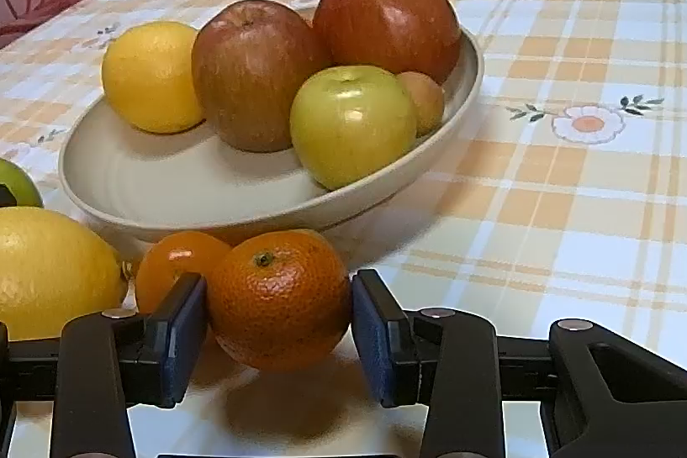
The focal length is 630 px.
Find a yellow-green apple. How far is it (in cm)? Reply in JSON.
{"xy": [351, 126], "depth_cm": 21.4}
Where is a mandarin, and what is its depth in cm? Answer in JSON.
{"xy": [280, 299], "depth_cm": 12.9}
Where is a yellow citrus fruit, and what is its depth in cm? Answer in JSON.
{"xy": [153, 75], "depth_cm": 29.6}
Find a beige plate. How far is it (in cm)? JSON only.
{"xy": [172, 189], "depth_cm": 27.5}
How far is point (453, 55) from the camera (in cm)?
26.7
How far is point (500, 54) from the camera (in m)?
0.310
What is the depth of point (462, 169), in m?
0.237
